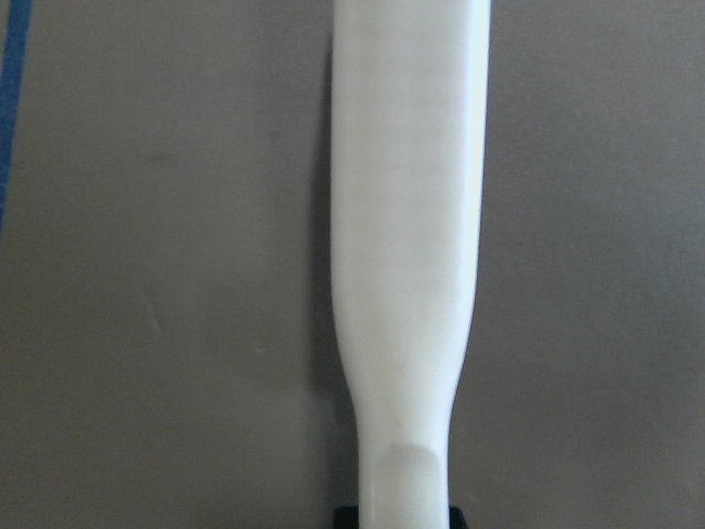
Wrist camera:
Prompt: How far away from the viewer does the spot at [357, 380] sit? Don't use digits.
Response: One hundred sixty-two millimetres

Prompt: What is the Euclidean distance between the spot at [299, 71] and the spot at [628, 176]? Don't use digits.
Response: One hundred forty-three millimetres

Prompt: For the spot at [461, 241] and the spot at [518, 386], whose distance to the camera is larger?
Response: The spot at [518, 386]

